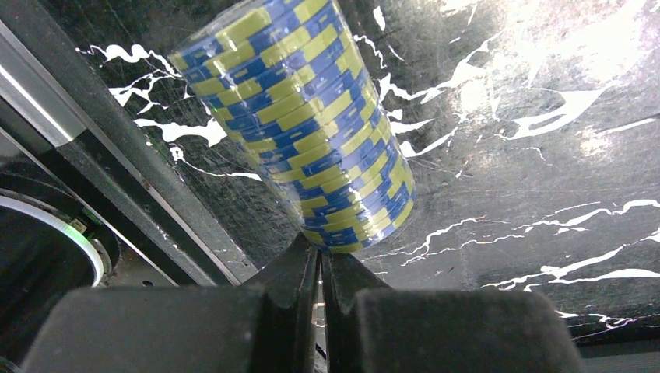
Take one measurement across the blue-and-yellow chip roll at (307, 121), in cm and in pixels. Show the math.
Physical span ≈ 3.5 cm
Edges: (251, 165), (368, 75)
Span in pixels = √((368 − 251)² + (165 − 75)²) = 148 px
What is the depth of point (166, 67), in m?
0.106
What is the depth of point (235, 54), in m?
0.063
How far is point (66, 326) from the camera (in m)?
0.031
